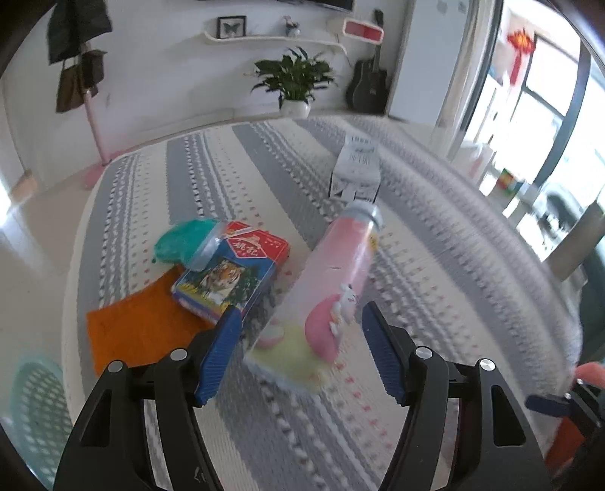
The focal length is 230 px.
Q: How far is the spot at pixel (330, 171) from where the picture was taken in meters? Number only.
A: 0.299
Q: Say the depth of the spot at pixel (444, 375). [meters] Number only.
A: 0.057
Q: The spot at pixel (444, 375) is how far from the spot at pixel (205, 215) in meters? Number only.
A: 0.238
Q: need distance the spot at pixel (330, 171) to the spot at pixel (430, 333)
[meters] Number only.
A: 0.232
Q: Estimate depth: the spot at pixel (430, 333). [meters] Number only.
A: 0.163
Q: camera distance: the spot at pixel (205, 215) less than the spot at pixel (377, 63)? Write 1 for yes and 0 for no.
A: 1
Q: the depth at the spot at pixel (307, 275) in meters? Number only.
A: 0.140
